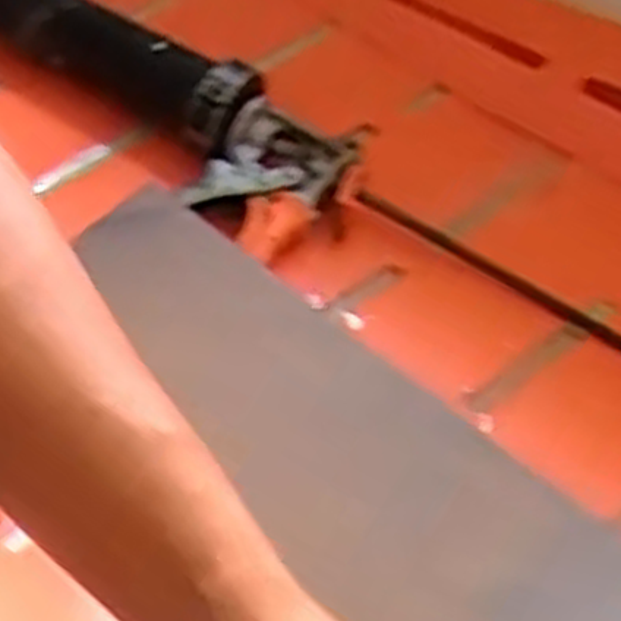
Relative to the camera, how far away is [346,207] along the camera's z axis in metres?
0.703

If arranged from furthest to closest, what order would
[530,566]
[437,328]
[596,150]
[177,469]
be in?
[596,150]
[437,328]
[530,566]
[177,469]

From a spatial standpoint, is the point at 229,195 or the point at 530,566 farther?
the point at 229,195

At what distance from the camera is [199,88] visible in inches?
27.92

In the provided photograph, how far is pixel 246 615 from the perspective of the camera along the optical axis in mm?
323

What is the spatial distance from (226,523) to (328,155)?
42.5 centimetres

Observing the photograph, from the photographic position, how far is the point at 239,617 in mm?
322

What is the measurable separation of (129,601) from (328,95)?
561 mm

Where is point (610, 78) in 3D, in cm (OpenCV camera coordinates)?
(18.4, -14.2, 76.8)

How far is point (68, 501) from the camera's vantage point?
0.337m

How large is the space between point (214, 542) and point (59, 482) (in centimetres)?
5.1

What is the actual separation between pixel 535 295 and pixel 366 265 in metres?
0.099

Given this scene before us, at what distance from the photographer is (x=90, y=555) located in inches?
13.63

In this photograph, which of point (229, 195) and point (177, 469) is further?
point (229, 195)

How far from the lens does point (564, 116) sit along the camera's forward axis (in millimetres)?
778

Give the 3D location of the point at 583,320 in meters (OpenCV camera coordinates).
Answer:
(0.155, 0.007, 0.688)

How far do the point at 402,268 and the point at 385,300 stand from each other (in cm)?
2.2

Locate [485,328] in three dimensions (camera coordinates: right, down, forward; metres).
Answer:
(0.101, 0.012, 0.694)

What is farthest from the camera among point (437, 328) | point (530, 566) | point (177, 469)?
point (437, 328)

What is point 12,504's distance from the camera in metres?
0.351

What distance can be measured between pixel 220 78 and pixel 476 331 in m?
0.217

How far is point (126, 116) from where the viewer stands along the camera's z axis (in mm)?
747

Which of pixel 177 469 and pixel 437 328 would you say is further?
pixel 437 328
